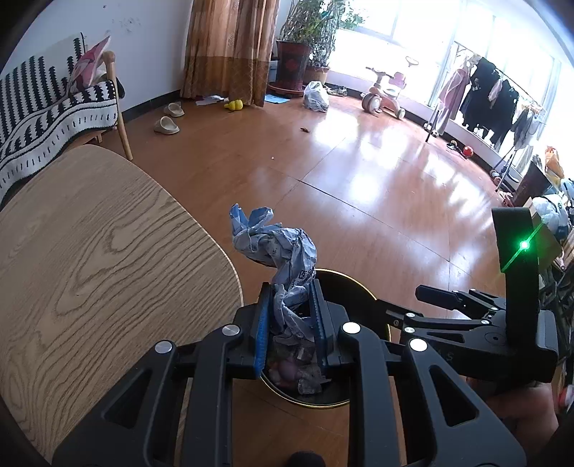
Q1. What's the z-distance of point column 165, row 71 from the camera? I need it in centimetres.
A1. In this image, the depth of point column 165, row 71 is roughly 132.2 cm.

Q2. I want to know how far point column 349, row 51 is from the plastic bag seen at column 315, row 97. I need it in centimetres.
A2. Between point column 349, row 51 and the plastic bag seen at column 315, row 97, the distance is 129.2 cm.

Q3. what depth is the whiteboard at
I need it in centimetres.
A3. I don't see any whiteboard in this image.

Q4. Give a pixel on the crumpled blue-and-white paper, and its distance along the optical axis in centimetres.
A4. column 277, row 244, 12.0 cm

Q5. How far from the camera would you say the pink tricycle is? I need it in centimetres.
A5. In this image, the depth of the pink tricycle is roughly 193.2 cm.

